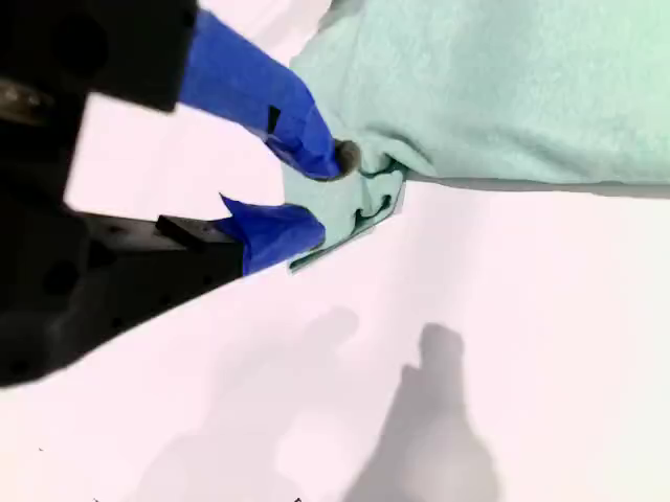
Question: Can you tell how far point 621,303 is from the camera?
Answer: 9.9 cm

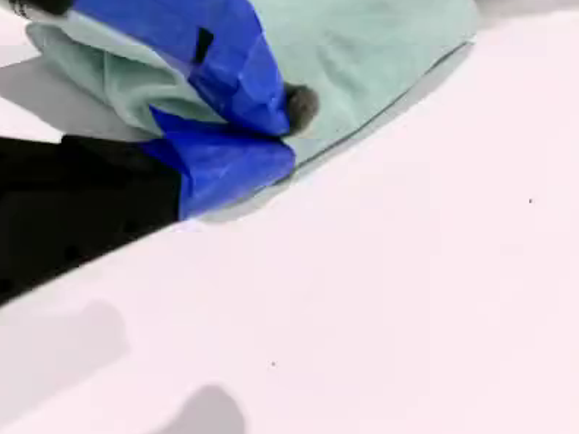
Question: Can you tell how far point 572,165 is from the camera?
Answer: 15.4 cm

